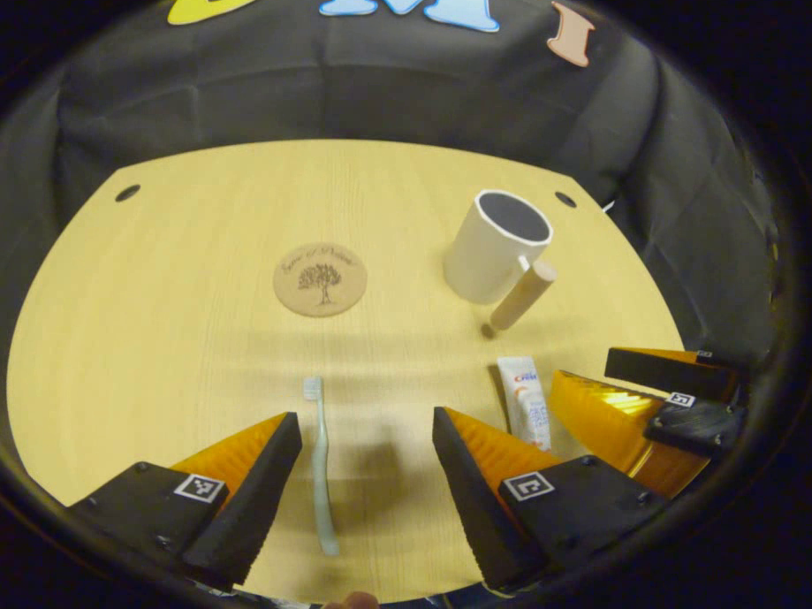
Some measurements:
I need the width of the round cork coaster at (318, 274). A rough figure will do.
10 centimetres.

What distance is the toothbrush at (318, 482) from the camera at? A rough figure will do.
17 centimetres.

